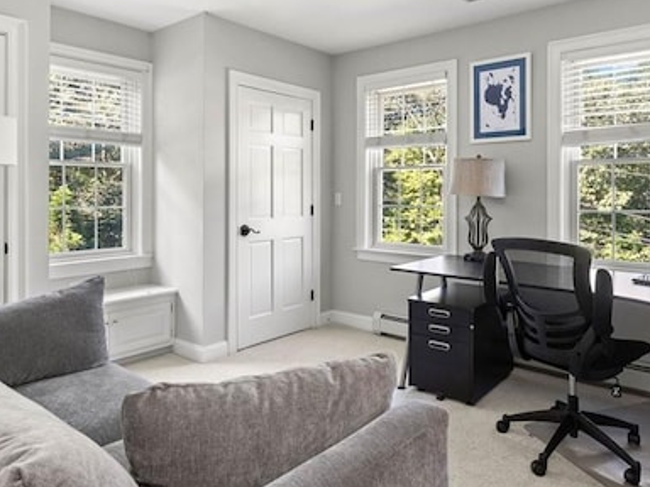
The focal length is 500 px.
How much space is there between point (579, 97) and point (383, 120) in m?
1.64

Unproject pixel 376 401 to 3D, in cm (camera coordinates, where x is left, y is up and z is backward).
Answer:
(-11, -33, -110)

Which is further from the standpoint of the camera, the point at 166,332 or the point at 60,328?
the point at 166,332

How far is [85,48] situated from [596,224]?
3.76 meters

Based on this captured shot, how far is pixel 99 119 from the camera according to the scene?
149 inches

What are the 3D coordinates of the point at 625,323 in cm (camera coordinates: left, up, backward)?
(-188, -50, -307)

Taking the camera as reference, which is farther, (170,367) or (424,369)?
(170,367)

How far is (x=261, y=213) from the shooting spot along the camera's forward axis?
4.14m

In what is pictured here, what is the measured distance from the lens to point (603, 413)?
9.11 ft

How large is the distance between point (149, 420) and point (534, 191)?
3180 mm

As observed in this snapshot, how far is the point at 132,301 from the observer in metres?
3.71

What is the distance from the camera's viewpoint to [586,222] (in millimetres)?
3279

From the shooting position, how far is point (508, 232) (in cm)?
357

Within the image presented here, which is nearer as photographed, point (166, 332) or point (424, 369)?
point (424, 369)

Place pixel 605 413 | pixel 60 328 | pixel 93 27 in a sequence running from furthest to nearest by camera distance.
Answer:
pixel 93 27
pixel 605 413
pixel 60 328

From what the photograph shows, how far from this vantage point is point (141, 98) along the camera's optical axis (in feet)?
13.0

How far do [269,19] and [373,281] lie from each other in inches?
91.2

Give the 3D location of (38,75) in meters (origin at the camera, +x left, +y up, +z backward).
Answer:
(1.57, 0.94, -2.82)

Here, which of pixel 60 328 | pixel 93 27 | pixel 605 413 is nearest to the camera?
pixel 60 328

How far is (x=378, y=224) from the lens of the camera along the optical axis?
4.46 m

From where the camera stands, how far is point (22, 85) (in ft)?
9.09

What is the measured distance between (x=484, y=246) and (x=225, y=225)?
1946 mm

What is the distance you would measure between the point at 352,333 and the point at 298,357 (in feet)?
2.38
